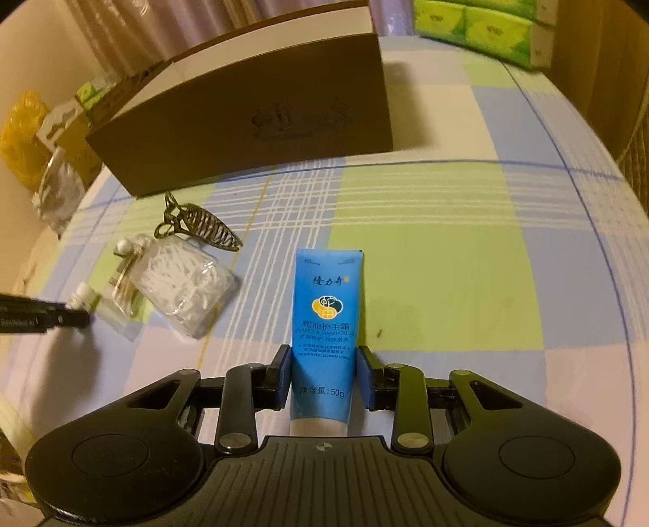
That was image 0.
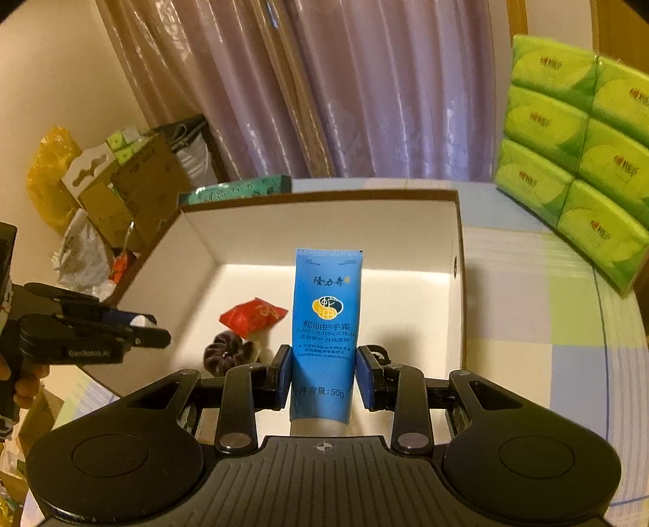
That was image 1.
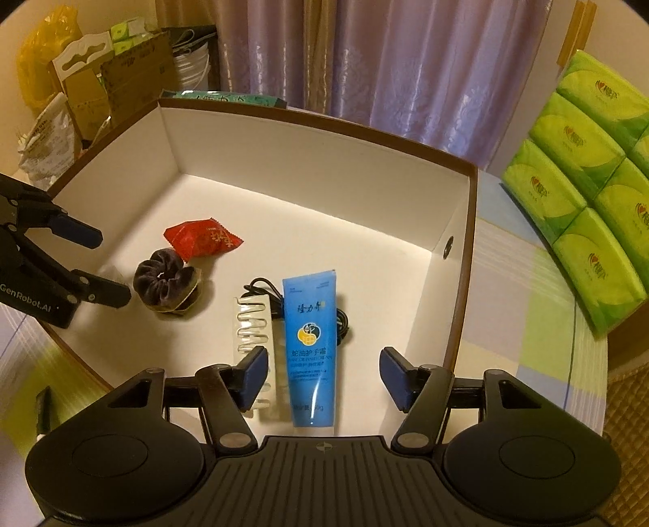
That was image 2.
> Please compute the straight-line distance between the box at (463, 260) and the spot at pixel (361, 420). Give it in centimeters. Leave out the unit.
14.2
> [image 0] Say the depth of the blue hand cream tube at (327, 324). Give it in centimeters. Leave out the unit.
13.6
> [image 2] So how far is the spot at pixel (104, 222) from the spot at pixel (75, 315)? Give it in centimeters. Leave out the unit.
10.7
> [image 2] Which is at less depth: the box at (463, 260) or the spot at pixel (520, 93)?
box at (463, 260)
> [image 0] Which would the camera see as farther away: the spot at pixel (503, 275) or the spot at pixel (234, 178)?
spot at pixel (234, 178)
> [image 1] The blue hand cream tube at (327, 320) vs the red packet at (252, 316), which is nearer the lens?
blue hand cream tube
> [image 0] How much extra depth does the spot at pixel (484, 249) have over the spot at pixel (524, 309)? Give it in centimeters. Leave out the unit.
2.9
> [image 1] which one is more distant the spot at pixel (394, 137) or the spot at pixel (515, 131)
spot at pixel (394, 137)
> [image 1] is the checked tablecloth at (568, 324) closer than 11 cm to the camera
No.
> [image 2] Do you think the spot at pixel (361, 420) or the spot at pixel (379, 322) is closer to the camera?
spot at pixel (361, 420)
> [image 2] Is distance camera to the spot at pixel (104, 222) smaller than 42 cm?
Yes.
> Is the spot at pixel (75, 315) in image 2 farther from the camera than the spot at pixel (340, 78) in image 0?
Yes.
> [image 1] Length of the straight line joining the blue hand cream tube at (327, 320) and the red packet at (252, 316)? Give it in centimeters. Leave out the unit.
21.0
